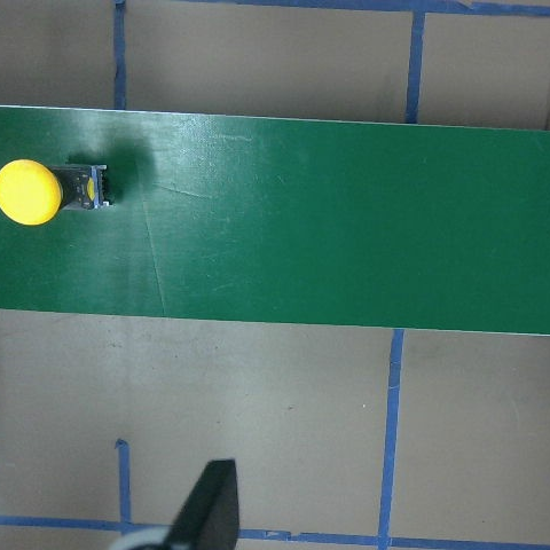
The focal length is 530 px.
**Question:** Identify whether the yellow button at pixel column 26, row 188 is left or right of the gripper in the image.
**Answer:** left

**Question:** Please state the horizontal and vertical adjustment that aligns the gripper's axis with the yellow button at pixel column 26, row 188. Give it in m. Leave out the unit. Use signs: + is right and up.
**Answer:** [-0.216, 0.092]

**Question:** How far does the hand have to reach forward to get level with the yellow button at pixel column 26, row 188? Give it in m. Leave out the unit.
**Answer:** 0.178

